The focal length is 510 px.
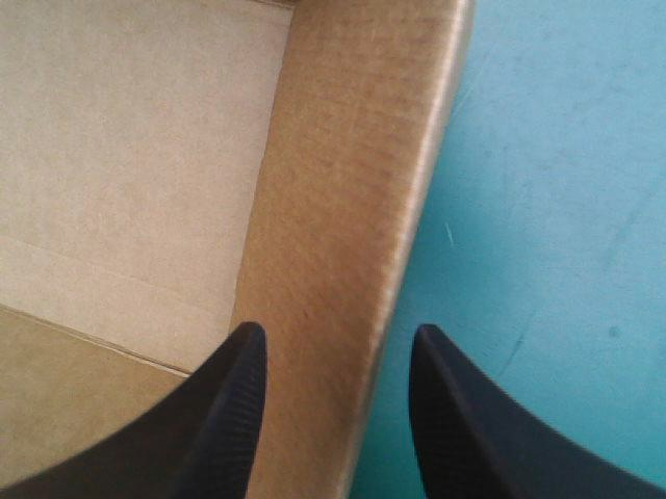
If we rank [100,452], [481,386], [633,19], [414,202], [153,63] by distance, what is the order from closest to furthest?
[100,452] → [481,386] → [414,202] → [633,19] → [153,63]

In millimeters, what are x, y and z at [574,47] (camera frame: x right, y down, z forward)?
(96, -70, 204)

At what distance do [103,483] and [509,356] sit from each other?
19.3 centimetres

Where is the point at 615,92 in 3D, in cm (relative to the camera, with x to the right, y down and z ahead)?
(11.1, -5.2, 20.3)

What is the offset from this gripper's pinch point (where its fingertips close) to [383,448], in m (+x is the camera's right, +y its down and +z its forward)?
(0.022, 0.070, 0.115)

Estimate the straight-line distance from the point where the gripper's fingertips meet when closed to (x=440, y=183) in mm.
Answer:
117

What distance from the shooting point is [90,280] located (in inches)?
10.04

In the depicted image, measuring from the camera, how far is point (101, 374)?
0.237 metres

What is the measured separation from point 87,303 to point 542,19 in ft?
0.796

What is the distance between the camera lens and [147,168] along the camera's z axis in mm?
241

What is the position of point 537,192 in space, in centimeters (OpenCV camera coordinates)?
(8.4, -1.3, 21.2)

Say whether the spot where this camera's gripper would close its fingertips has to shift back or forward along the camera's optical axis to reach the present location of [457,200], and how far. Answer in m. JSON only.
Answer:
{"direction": "forward", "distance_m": 0.096}

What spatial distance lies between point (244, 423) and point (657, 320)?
18.3cm

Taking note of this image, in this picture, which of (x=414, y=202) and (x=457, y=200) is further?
(x=457, y=200)

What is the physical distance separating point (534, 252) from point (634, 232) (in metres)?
0.038

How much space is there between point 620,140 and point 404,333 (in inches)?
4.64

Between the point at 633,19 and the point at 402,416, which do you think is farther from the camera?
the point at 402,416

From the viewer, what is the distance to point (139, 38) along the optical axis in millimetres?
233

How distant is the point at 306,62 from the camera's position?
0.617 feet

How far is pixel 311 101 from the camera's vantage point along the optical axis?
0.580 feet

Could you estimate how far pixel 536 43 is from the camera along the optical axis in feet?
0.678

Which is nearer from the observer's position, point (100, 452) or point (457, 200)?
point (100, 452)

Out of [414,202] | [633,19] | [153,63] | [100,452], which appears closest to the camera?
[100,452]

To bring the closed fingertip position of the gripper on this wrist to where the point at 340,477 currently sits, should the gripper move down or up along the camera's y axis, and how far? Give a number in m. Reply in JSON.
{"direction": "down", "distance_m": 0.027}

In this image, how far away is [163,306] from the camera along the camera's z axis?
0.249m

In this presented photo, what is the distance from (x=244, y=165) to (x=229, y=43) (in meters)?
0.053

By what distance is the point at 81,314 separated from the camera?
25.9cm
